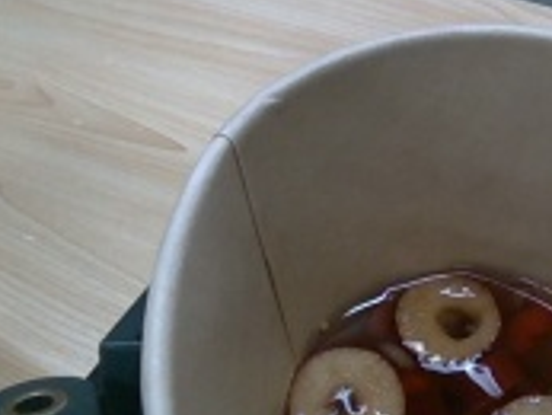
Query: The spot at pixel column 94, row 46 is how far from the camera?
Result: 37.3 cm
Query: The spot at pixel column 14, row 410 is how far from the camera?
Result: 7.1 cm
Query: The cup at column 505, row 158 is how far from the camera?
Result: 10.4 cm
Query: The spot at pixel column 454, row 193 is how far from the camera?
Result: 11.2 cm
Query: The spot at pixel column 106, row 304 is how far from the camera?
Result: 26.2 cm
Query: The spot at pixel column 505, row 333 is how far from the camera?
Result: 11.2 cm
